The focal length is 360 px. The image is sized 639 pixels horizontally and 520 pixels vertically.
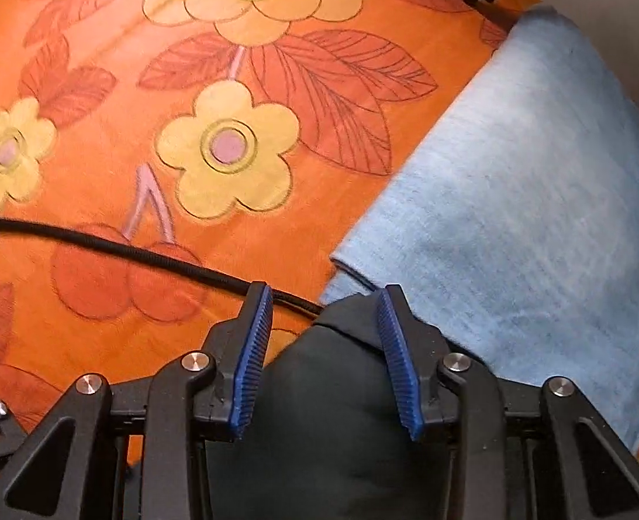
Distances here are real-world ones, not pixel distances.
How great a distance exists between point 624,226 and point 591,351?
0.08 metres

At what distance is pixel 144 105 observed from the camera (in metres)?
0.16

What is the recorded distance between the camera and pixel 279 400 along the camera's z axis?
129mm

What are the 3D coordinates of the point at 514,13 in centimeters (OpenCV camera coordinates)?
(15.1, -18.1, 19.7)

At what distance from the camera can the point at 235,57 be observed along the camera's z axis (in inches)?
6.54

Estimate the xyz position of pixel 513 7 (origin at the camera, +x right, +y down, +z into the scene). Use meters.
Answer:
(0.153, -0.188, 0.197)

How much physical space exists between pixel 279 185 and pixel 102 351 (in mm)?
123

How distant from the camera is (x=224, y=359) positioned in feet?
0.28

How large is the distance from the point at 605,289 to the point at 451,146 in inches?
5.00

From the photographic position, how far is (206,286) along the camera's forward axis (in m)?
0.16

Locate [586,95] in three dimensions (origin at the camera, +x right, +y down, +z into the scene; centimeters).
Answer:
(17.7, -9.9, 16.9)

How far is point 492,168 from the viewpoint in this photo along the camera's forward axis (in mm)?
155

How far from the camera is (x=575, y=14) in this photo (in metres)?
0.20

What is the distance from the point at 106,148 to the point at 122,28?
0.08 metres

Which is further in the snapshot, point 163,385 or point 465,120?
point 465,120

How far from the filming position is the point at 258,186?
0.17m

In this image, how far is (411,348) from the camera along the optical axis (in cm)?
9.0

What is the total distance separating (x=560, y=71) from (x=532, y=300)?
5.79 inches

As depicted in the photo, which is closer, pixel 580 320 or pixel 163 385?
pixel 163 385

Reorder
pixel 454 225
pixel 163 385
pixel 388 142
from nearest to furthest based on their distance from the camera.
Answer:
pixel 163 385 < pixel 454 225 < pixel 388 142

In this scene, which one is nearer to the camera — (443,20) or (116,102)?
(116,102)

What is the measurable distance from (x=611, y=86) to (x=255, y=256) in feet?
0.88

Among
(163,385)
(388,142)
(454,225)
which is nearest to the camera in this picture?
(163,385)
